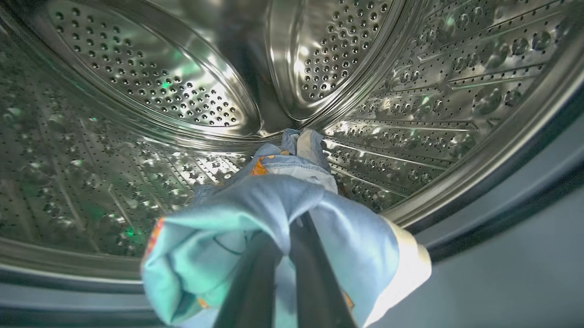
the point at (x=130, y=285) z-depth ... 7.1 inches
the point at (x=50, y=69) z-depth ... 10.0 inches
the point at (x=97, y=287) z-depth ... 6.5 inches
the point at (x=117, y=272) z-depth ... 7.2 inches
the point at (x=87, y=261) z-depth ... 6.9 inches
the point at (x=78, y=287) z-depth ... 6.2 inches
